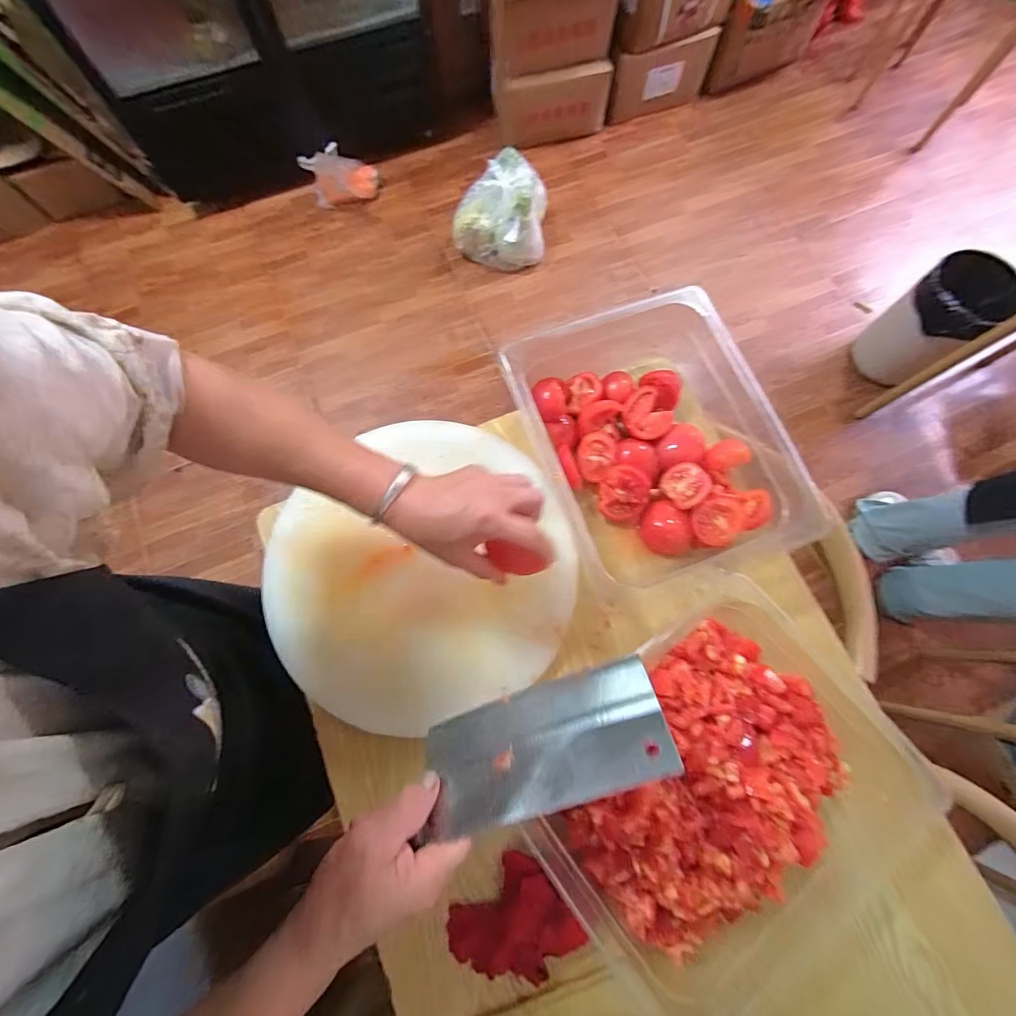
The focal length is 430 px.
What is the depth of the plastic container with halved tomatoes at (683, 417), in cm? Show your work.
Endpoints: (616, 307), (726, 563)
True span ≈ 34.0 cm
Span in pixels = √((726 - 616)² + (563 - 307)²) = 279 px
Depth = focal length · true span / span in pixels = 430 · 34.0 / 279 = 52.4 cm
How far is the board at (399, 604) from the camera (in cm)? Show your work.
Endpoints: (419, 421), (419, 739)
True span ≈ 38.2 cm
Span in pixels = 739 - 421 = 318 px
Depth = focal length · true span / span in pixels = 430 · 38.2 / 318 = 51.7 cm
